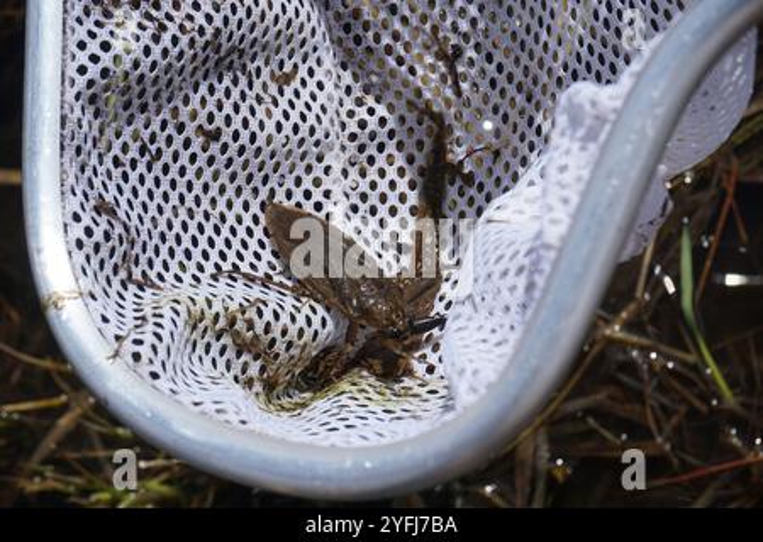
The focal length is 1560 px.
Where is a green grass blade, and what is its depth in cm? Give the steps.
Location: (692, 319)
Edge pixels: (684, 226), (729, 403)
Span in pixels = √((729 - 684)² + (403 - 226)²) = 183 px
Real span ≈ 7.0 cm
Distance from the camera = focal length · real span / span in pixels = 1560 · 7.0 / 183 = 59.7 cm
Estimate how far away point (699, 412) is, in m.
0.583
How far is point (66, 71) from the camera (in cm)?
44.2
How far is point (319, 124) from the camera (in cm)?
50.0
